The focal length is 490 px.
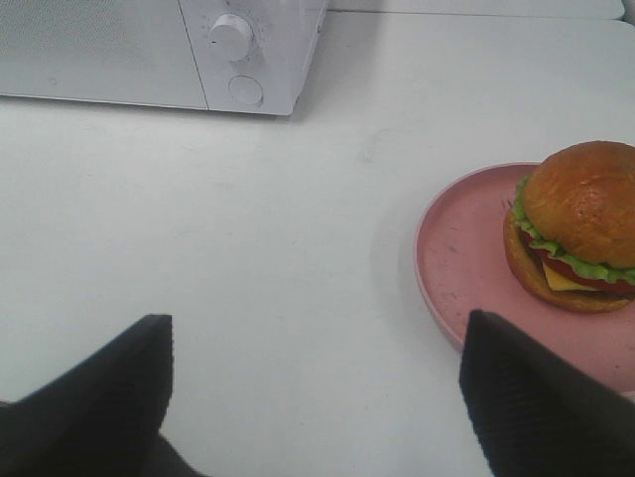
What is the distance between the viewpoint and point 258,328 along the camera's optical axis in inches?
15.28

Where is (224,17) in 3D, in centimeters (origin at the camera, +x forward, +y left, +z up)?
(44.4, 8.3, 18.0)

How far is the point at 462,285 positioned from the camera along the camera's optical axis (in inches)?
15.49

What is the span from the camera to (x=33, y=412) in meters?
0.075

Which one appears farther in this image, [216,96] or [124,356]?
[216,96]

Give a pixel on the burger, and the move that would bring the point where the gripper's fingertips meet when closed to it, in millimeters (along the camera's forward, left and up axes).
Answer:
(580, 224), offset (192, -164, 28)

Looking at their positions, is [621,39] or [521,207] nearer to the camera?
[521,207]

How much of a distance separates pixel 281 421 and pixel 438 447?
10.6 cm

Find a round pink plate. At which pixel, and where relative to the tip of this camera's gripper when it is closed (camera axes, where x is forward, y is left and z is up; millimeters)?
[461, 249], offset (291, -119, 6)

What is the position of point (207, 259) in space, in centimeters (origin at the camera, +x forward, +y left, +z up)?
(43.2, 9.6, -3.5)

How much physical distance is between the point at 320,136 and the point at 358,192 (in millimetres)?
90

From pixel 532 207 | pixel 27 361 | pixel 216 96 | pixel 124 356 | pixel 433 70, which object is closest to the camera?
pixel 124 356

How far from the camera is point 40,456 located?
6.4 cm

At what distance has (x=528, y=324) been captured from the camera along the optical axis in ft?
1.215

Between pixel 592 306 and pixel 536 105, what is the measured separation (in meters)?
0.273

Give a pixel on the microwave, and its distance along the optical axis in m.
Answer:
(150,51), 0.493 m

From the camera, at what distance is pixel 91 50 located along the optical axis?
19.88 inches

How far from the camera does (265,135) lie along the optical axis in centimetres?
53.2

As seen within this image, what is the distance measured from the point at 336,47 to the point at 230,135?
0.203 m

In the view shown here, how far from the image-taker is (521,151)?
500 millimetres
